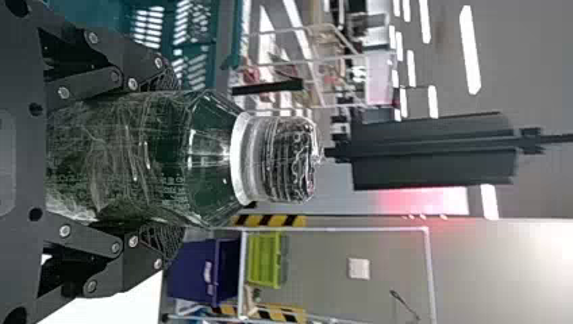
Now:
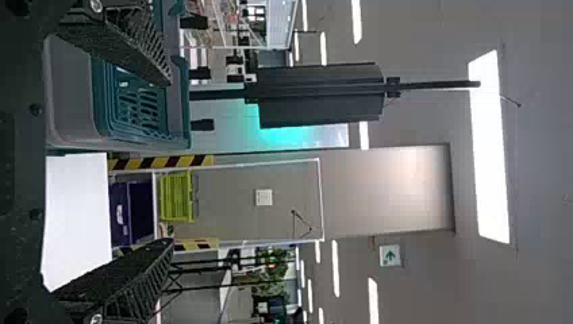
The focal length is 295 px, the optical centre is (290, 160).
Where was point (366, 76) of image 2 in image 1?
[489, 128]
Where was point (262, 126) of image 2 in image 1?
[356, 187]
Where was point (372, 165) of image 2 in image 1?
[503, 240]
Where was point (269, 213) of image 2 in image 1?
[365, 288]
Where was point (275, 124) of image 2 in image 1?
[371, 186]
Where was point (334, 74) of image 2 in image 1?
[445, 128]
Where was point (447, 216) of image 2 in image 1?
out of view
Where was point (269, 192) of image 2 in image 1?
[365, 263]
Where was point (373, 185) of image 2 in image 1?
[508, 269]
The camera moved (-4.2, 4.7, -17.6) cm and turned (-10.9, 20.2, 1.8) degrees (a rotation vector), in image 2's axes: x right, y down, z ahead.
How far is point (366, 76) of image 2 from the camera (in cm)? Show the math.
Match in image 1: (489, 128)
Lens distortion: small
Without the rotation = (489, 128) rotated by (10.9, -20.2, -1.8) degrees = (365, 74)
Parallax in y = 74 - 76 = -2 px, too small to triangulate
Depth by eye: about 162.5 cm
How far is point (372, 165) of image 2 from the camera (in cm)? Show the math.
Match in image 1: (503, 240)
Lens distortion: small
Without the rotation = (503, 240) rotated by (10.9, -20.2, -1.8) degrees = (370, 170)
Parallax in y = 170 - 165 = 5 px, too small to triangulate
Depth by eye: about 235.2 cm
